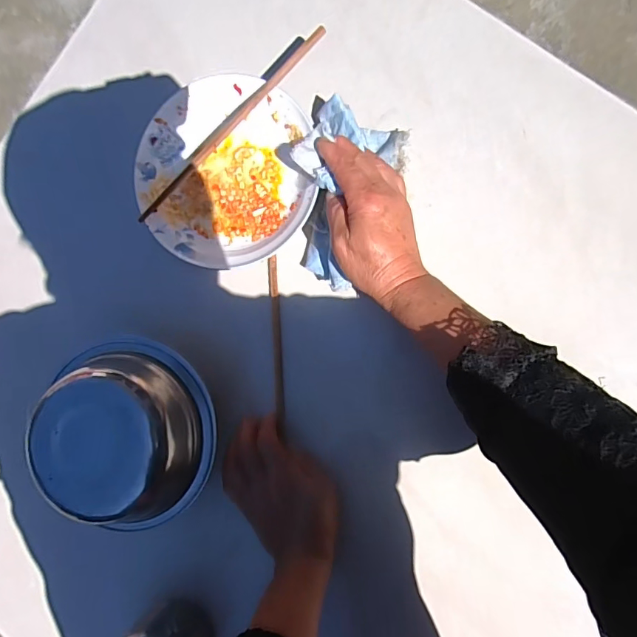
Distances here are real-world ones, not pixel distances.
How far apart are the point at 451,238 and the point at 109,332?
0.369m

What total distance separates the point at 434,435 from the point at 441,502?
0.065m

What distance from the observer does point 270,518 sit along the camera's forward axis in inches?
15.99

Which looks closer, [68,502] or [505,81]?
[68,502]

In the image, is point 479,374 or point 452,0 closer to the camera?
point 479,374

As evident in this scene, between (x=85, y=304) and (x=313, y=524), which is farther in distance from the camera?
(x=85, y=304)

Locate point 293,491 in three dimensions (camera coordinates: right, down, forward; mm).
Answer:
(-22, 152, 407)

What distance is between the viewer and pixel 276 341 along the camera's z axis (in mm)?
447

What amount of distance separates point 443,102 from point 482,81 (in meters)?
0.038

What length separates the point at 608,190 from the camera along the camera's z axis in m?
0.402

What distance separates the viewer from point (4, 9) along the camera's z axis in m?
1.266

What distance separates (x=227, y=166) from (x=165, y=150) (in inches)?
2.46

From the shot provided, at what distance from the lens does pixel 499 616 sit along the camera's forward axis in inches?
16.50

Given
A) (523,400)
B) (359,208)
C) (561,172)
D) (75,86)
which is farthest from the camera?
(75,86)

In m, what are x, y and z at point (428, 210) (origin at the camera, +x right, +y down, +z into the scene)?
(0.101, -0.100, 0.426)

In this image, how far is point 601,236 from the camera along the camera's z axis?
0.404 m

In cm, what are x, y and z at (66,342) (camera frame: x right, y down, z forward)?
(-27.0, 2.6, 49.7)

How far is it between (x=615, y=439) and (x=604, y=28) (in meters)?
1.063

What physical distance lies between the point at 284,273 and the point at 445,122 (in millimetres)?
203

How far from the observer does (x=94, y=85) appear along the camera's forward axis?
19.19 inches

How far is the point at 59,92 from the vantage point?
0.493 meters

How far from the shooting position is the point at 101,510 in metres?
0.370

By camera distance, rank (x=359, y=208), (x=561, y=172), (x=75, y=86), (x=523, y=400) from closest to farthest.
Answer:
(x=523, y=400), (x=359, y=208), (x=561, y=172), (x=75, y=86)
